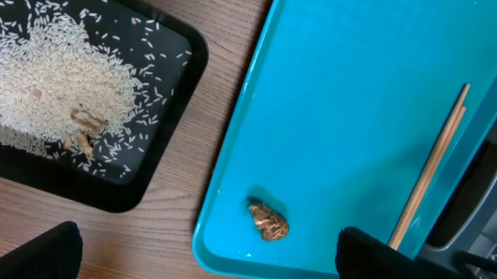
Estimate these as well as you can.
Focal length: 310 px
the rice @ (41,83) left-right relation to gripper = left
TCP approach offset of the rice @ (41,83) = 192 millimetres
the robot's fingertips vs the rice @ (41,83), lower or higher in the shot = lower
